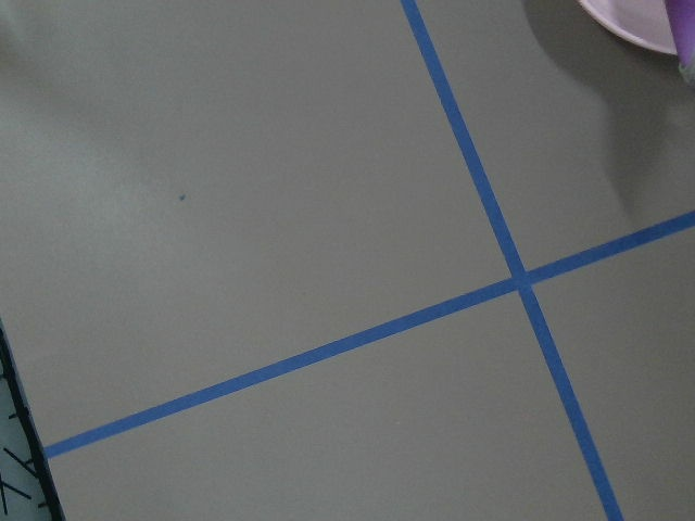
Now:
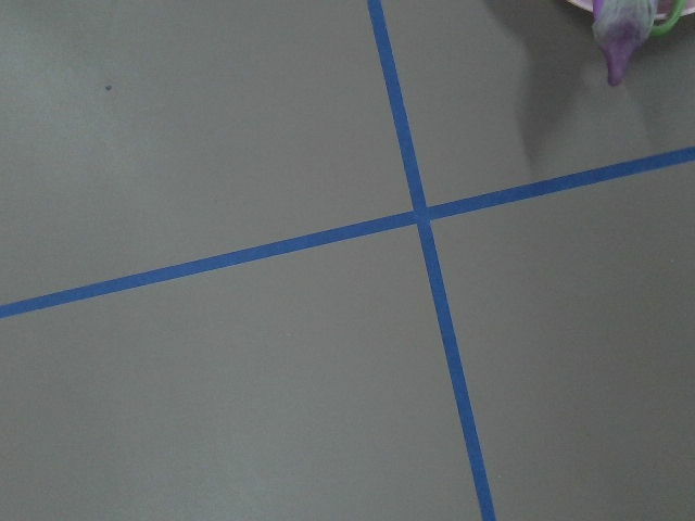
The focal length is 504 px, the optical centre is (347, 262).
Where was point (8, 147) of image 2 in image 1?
[89, 267]
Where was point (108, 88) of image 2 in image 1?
[182, 197]
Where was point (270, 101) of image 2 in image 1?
[347, 187]
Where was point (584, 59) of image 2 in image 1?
[666, 99]
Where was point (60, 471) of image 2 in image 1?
out of view
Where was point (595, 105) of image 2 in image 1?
[686, 145]
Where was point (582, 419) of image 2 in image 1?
out of view
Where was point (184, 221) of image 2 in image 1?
[274, 319]
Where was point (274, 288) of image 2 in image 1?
[376, 376]
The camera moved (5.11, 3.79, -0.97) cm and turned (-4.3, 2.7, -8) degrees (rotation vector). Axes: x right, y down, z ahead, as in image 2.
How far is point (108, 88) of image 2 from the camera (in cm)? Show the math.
Match in image 1: (182, 197)
Lens distortion: small
Corrected for the turn = (182, 197) rotated by (4.3, -2.7, 8) degrees = (166, 132)
Disparity in x = 166 − 108 = 58 px
Pixels from centre = 166 − 347 = -181 px
Depth = (focal length × move right − pixels from centre × move ahead) ÷ disparity = (504 × 5.11 − (-181) × (-0.97)) ÷ 58 = (2575.44 − 175.57) ÷ 58 = 2399.87 ÷ 58 = 41.4 cm
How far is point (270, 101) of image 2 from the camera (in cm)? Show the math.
Match in image 1: (347, 187)
Lens distortion: small
Corrected for the turn = (347, 187) rotated by (4.3, -2.7, 8) degrees = (336, 147)
Disparity in x = 336 − 270 = 66 px
Pixels from centre = 336 − 347 = -11 px
Depth = (focal length × move right − pixels from centre × move ahead) ÷ disparity = (504 × 5.11 − (-11) × (-0.97)) ÷ 66 = (2575.44 − 10.67) ÷ 66 = 2564.77 ÷ 66 = 38.9 cm
